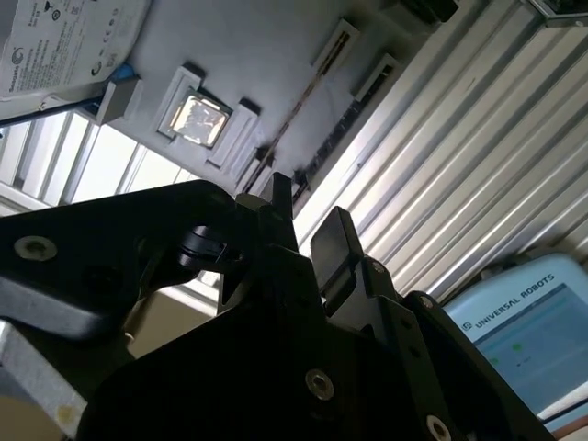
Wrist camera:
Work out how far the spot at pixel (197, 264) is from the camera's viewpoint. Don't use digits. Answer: four inches
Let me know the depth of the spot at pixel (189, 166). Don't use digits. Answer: twelve inches
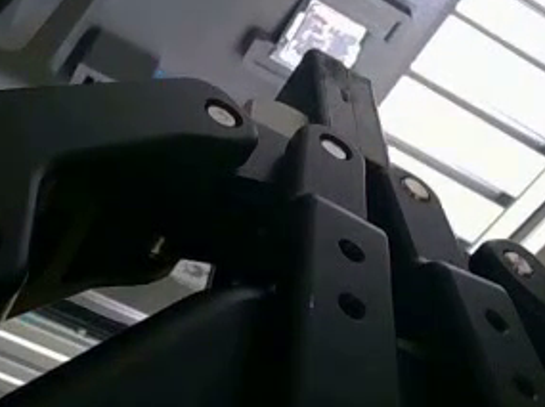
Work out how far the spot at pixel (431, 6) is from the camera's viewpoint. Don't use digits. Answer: fourteen inches
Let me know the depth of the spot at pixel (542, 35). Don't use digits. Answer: fourteen inches
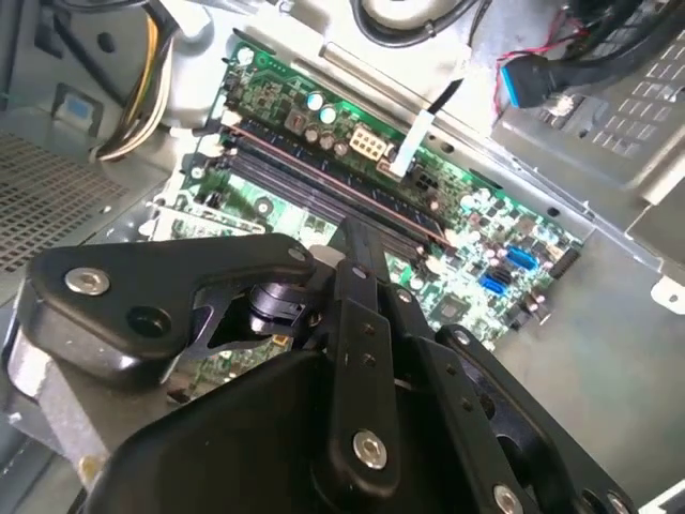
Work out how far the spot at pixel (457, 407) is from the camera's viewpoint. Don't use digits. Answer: three inches
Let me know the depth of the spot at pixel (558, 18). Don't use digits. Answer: nine inches
